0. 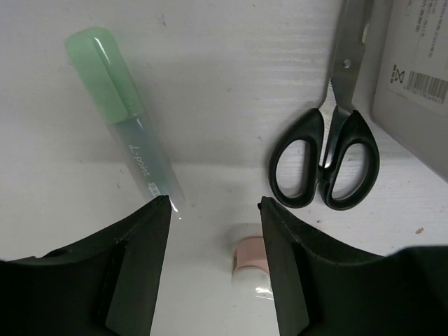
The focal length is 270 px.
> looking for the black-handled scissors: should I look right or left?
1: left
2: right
2
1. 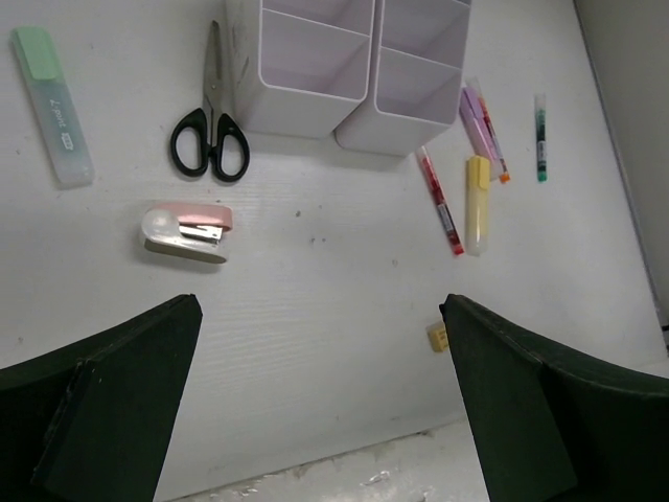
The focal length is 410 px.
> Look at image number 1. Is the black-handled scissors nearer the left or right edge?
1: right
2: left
2
